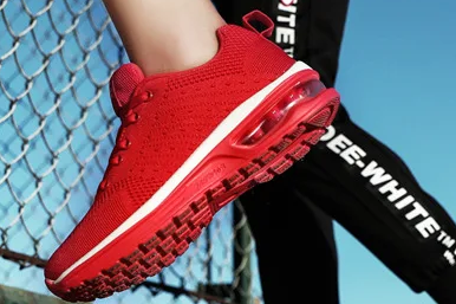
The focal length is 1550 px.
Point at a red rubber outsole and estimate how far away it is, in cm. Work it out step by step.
Location: (206, 208)
Edges: (71, 301), (338, 107)
Apparent size = sqrt((338 - 71)**2 + (301 - 107)**2) = 330 px
Actual size ~ 24.6 cm
Depth = focal length * actual size / apparent size = 1550 * 24.6 / 330 = 115.5 cm
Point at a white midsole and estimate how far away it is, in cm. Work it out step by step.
Location: (189, 165)
Edges: (52, 283), (303, 63)
Apparent size = sqrt((303 - 52)**2 + (283 - 63)**2) = 334 px
Actual size ~ 24.5 cm
Depth = focal length * actual size / apparent size = 1550 * 24.5 / 334 = 113.7 cm
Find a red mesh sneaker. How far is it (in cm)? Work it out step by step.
Location: (188, 157)
Edges: (56, 292), (287, 58)
Apparent size = sqrt((287 - 56)**2 + (292 - 58)**2) = 329 px
Actual size ~ 24.4 cm
Depth = focal length * actual size / apparent size = 1550 * 24.4 / 329 = 115.0 cm
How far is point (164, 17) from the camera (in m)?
1.156
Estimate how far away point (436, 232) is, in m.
1.397
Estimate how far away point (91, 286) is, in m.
1.147
